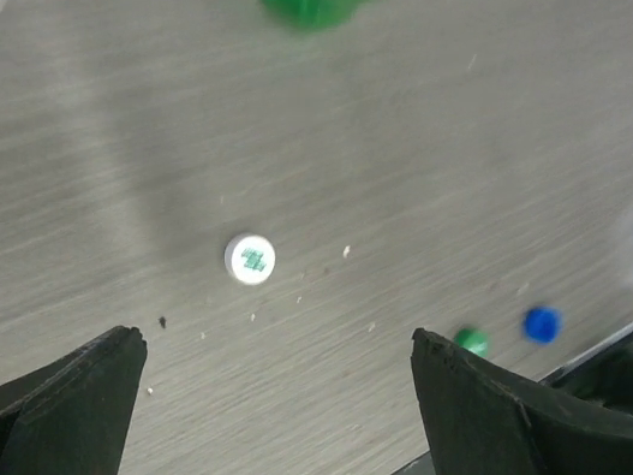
(1) Dragging the mouse pointer from the blue cap located at (543, 321) to the white cap located at (250, 255) in this image, which way would it move, left or right? Return JSON.
Solution: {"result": "left"}
(2) Hauling the white cap located at (250, 255) over to the blue cap located at (543, 321), which side of the white cap located at (250, 255) is the leading side, left or right? Return JSON.
Solution: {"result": "right"}
